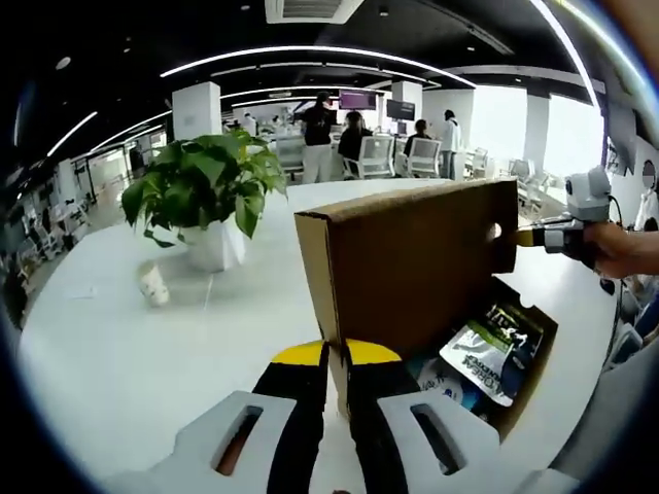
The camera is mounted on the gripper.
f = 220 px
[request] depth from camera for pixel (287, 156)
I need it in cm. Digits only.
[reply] 285.6
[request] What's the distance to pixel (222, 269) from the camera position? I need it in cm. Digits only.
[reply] 43.7
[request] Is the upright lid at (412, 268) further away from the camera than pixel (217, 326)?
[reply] Nope.
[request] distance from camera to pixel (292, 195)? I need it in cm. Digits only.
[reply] 86.7
